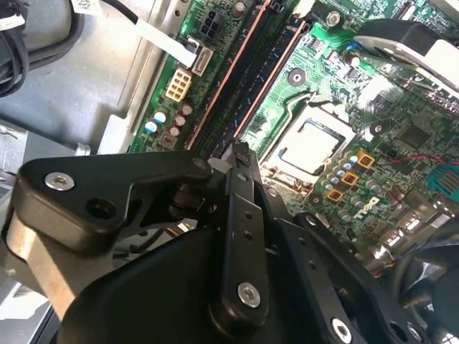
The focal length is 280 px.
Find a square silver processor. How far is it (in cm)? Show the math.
Position in the image: (318, 136)
Opposite edges: (286, 174), (334, 115)
Size in pixels = sqrt((334 - 286)^2 + (174 - 115)^2) = 76 px
Physical size ≈ 5.6 cm
Depth = focal length * physical size / size in pixels = 280 * 5.6 / 76 = 20.6 cm
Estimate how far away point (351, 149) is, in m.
0.217
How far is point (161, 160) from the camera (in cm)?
10.1
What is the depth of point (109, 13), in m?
0.182
